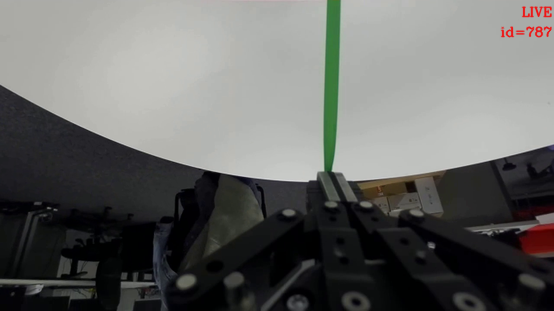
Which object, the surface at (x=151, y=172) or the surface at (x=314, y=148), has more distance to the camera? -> the surface at (x=151, y=172)
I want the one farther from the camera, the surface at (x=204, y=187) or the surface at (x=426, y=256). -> the surface at (x=204, y=187)
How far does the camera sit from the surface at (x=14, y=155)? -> 213.0 cm
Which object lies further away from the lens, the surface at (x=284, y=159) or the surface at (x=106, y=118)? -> the surface at (x=284, y=159)
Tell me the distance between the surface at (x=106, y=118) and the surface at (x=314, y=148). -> 36.0 cm
